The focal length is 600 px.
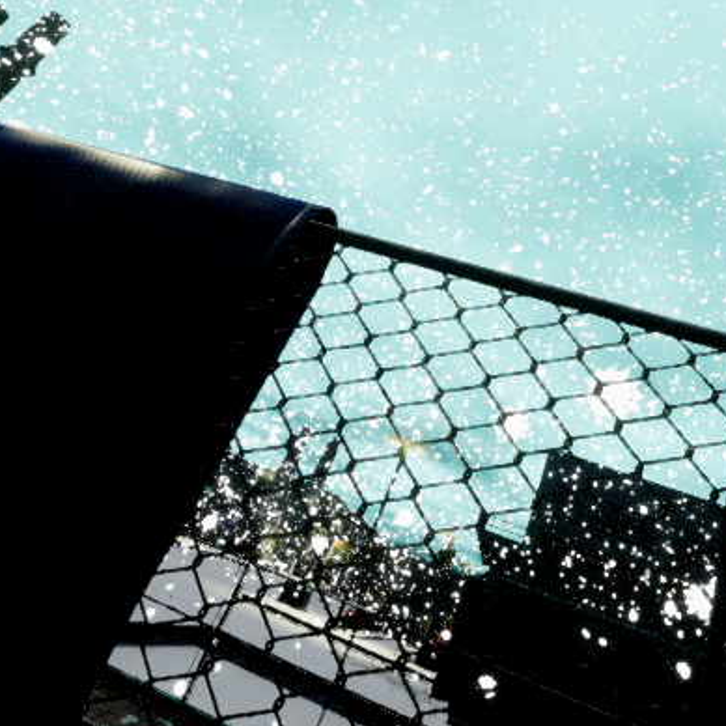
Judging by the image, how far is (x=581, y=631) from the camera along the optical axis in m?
12.3

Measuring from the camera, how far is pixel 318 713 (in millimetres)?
15351

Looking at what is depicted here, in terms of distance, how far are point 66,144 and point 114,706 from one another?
28.6 feet

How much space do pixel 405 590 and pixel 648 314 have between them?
50.5 meters

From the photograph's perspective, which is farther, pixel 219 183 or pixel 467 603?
pixel 467 603

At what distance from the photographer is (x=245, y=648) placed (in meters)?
17.2

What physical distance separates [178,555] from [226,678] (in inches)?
1237

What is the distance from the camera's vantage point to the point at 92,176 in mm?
1655

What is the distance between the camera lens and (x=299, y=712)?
14.8m

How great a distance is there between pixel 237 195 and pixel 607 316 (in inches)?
38.3

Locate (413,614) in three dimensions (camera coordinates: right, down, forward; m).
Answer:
(4.29, 18.53, 48.06)

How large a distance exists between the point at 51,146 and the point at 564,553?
4264cm

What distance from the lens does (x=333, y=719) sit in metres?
15.4

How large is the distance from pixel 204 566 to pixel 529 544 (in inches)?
858

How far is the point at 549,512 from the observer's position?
1504 inches

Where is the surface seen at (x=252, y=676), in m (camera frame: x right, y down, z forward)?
(-2.50, 7.54, 16.59)

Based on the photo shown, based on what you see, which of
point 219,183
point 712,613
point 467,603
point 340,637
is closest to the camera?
point 712,613

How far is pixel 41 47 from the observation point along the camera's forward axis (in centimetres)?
608

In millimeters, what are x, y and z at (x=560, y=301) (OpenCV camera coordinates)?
(466, -148, 1336)

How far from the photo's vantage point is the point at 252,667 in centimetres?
1778

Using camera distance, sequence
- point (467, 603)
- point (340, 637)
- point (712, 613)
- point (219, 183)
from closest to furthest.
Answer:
point (712, 613), point (219, 183), point (467, 603), point (340, 637)

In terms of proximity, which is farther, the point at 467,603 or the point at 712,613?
the point at 467,603
